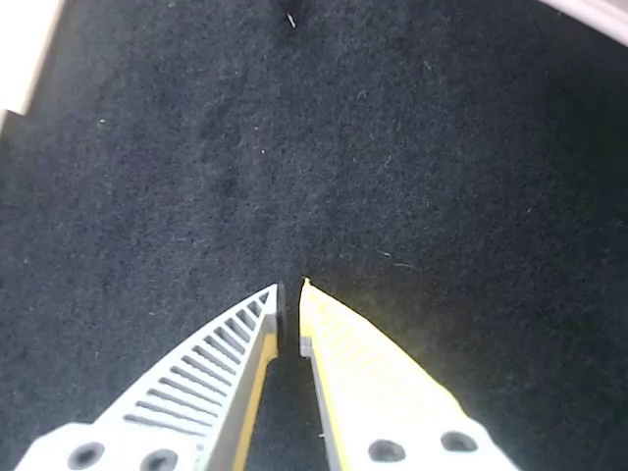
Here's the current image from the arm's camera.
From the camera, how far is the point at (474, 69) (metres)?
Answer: 0.141 metres.
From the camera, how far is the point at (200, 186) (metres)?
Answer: 0.141 metres.
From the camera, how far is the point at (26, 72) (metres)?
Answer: 0.147 metres.
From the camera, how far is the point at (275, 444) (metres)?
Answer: 0.134 metres.
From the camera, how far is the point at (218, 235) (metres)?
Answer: 0.140 metres.
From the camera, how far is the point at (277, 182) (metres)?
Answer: 0.140 metres.
